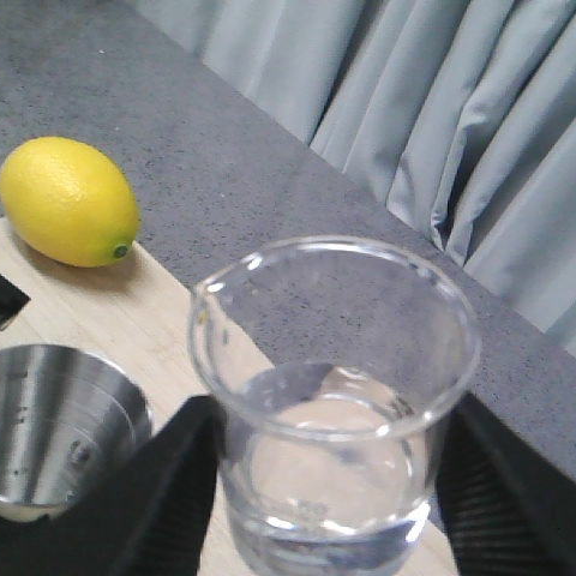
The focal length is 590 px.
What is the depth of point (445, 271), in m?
0.605
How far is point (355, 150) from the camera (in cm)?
65.8
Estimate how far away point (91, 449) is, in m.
0.158
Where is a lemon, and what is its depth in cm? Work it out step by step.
Position in the image: (67, 198)
Edge pixels: (43, 252), (95, 148)
Apparent size = √((95 − 43)² + (252 − 148)²) = 116 px
Actual size ≈ 6.4 cm
Depth = focal length × actual size ÷ apparent size = 590 × 6.4 ÷ 116 = 32.6 cm
